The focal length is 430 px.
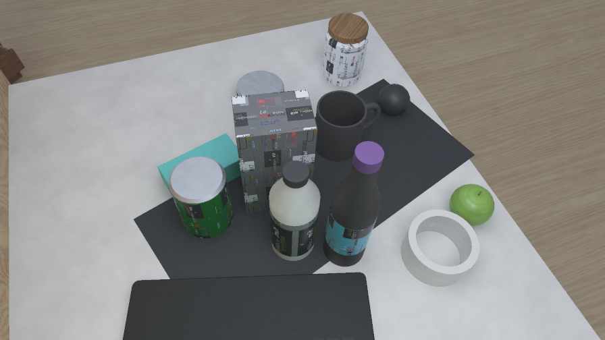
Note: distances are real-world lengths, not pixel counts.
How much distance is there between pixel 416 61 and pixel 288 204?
6.499 ft

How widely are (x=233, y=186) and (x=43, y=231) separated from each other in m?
0.281

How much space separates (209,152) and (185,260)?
0.167 m

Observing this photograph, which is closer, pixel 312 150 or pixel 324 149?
pixel 312 150

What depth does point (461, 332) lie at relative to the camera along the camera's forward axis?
570mm

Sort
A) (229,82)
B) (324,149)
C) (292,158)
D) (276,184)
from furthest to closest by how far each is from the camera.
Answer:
(229,82)
(324,149)
(292,158)
(276,184)

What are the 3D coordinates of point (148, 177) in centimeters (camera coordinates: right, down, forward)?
(-24.6, 1.1, 69.0)

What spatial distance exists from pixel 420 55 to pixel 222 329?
207.2 centimetres

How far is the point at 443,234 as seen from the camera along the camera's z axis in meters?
0.650

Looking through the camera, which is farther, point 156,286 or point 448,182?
point 448,182

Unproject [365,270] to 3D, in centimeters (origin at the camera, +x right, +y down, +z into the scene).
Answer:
(9.0, 14.2, 61.5)

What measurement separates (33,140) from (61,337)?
345 mm

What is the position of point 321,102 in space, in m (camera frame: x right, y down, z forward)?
(0.031, -0.108, 0.687)

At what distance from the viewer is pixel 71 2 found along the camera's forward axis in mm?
2460

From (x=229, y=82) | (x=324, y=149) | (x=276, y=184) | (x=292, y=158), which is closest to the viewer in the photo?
(x=276, y=184)

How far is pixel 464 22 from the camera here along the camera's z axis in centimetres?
248.7

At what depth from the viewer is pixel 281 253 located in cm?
60.6

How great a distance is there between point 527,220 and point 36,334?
174.2cm

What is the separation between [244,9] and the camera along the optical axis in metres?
2.479

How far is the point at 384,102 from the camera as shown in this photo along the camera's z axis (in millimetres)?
747

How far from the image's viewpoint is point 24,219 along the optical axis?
25.20 inches

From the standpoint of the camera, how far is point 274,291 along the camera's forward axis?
0.580m

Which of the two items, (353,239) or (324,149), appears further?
(324,149)
